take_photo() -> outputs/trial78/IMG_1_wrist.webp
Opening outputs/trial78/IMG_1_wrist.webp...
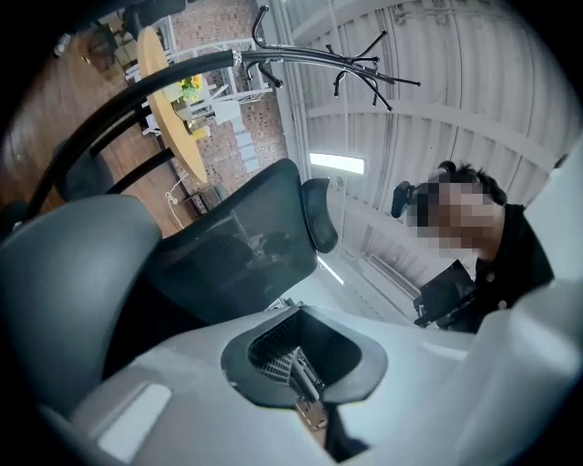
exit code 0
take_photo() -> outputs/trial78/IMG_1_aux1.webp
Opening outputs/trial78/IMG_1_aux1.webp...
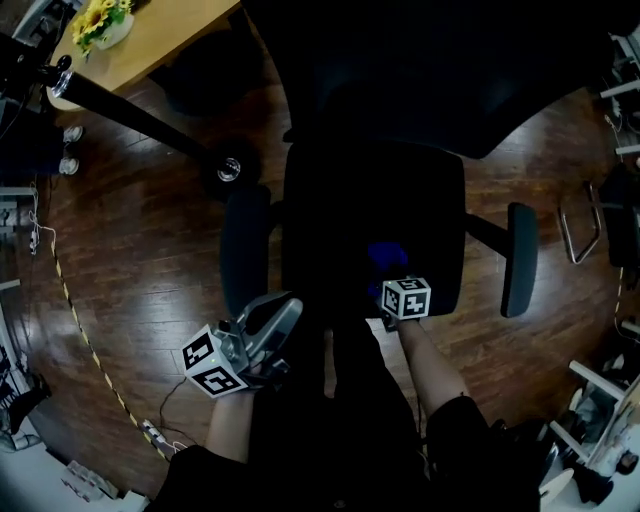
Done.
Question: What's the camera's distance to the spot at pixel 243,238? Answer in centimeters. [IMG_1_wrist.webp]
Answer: 38.7 centimeters

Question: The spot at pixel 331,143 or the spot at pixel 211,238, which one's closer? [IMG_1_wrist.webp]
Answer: the spot at pixel 211,238

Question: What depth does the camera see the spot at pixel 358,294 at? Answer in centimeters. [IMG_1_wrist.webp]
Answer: 345.4 centimeters

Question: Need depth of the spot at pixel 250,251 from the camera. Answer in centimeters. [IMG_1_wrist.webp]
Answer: 41.5 centimeters

